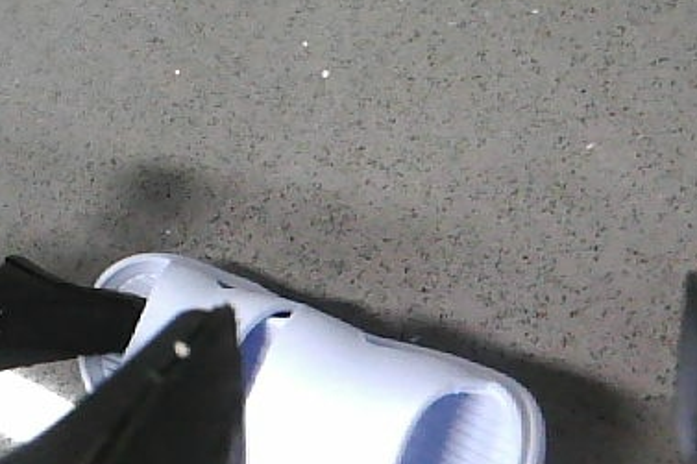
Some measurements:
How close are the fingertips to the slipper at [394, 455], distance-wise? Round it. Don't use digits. Twenty-three centimetres
